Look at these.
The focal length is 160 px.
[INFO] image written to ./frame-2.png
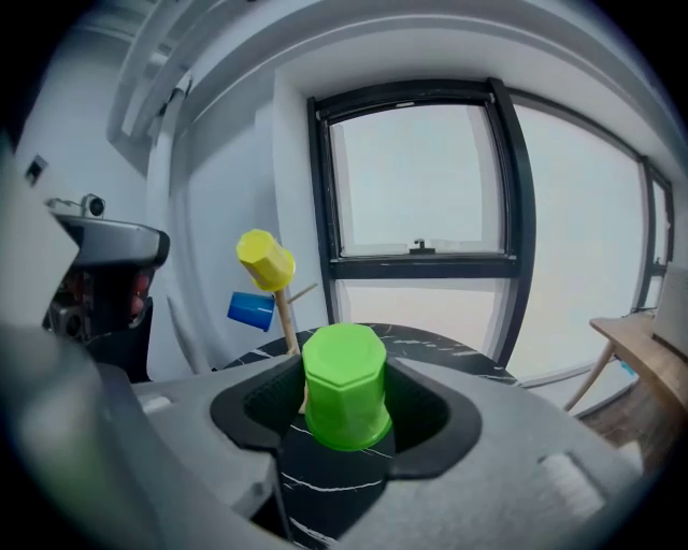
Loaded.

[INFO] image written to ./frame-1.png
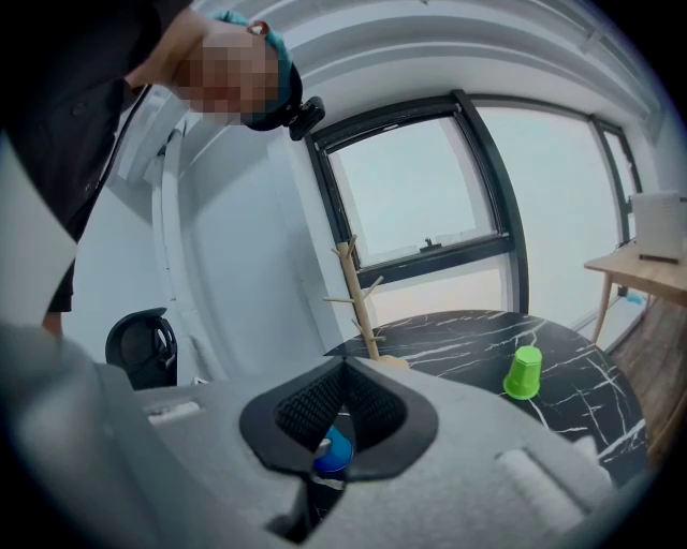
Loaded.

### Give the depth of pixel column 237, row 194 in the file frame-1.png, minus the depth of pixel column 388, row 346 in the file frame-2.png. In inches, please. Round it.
7 in

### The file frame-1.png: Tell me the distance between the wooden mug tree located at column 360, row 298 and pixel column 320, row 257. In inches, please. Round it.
approximately 12 in

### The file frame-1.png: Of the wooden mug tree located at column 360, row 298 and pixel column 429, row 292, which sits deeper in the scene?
pixel column 429, row 292

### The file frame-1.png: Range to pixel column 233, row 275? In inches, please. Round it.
approximately 28 in

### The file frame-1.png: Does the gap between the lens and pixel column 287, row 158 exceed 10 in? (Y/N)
Y

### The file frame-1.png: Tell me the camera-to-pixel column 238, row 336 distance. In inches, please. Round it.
approximately 31 in

